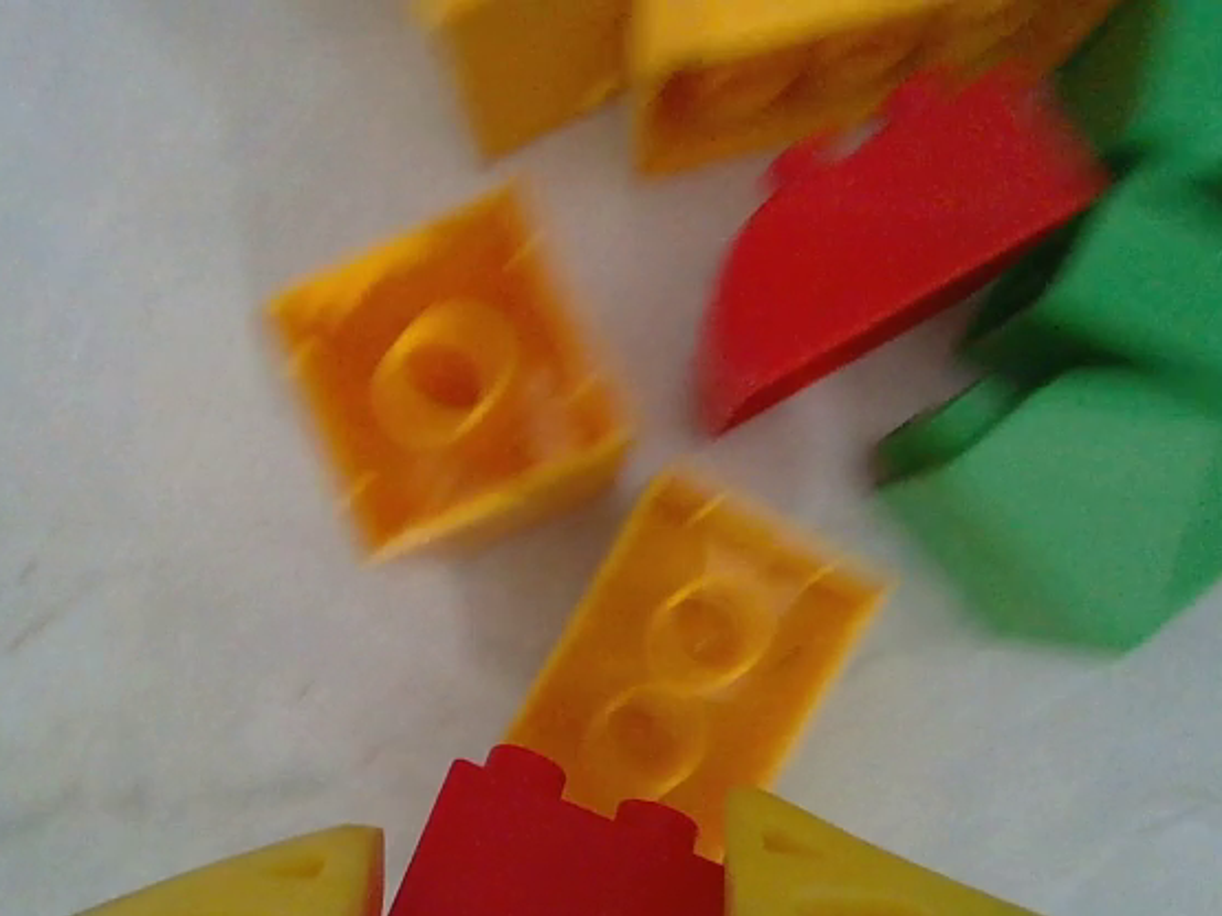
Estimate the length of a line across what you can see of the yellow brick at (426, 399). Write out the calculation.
True size ≈ 3.0 cm
Edges: (327, 446), (576, 328)
Size in pixels = sqrt((576 - 327)^2 + (446 - 328)^2) = 276 px
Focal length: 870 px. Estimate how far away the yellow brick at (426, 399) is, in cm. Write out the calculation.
Distance from the camera = focal length * true size / size in pixels = 870 * 3.0 / 276 = 9.5 cm
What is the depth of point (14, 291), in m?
0.14
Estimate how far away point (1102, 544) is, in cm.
9.6
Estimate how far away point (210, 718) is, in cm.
13.6
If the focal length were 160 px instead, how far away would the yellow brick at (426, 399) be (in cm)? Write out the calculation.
Distance from the camera = focal length * true size / size in pixels = 160 * 3.0 / 276 = 1.7 cm
